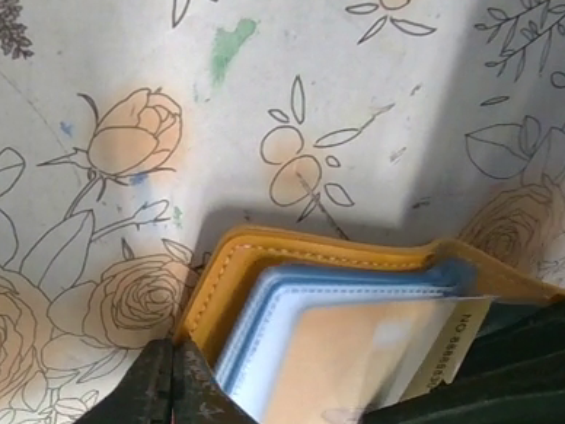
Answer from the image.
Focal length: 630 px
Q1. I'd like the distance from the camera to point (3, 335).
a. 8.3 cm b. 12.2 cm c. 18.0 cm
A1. b

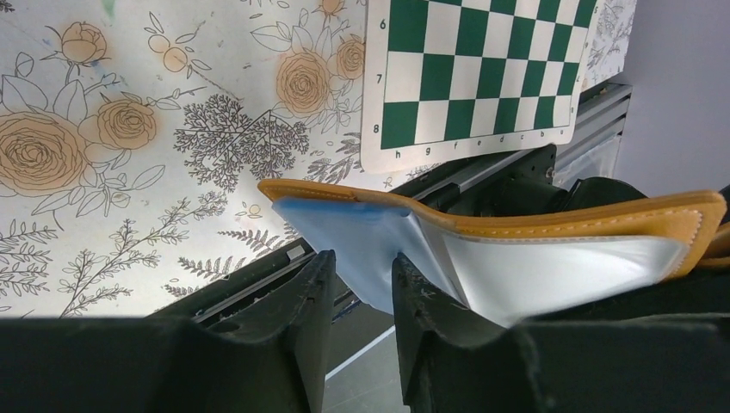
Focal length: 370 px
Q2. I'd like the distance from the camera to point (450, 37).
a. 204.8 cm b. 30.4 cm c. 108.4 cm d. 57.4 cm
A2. b

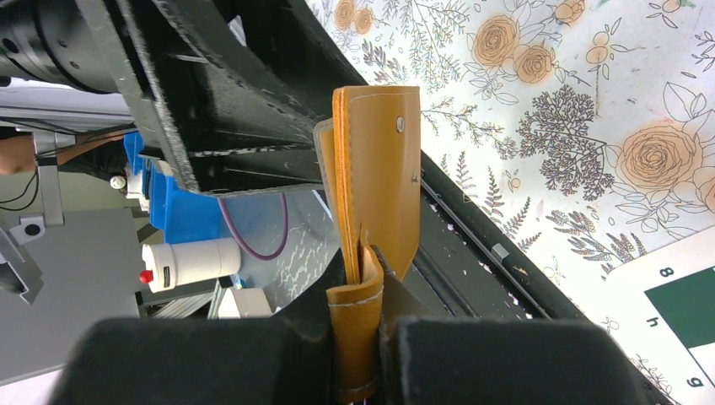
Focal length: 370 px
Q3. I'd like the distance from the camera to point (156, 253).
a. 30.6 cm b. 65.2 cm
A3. b

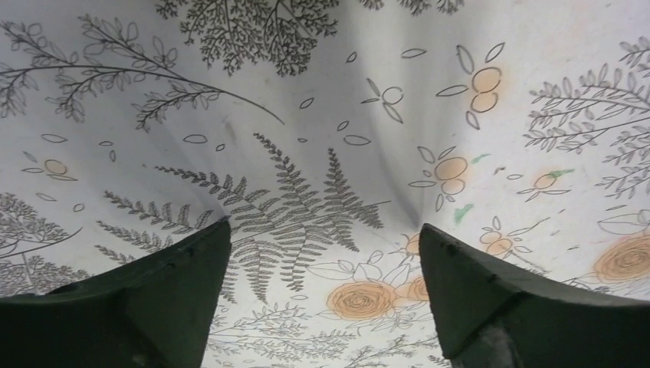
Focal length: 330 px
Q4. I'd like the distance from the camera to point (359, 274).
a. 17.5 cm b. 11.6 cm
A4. a

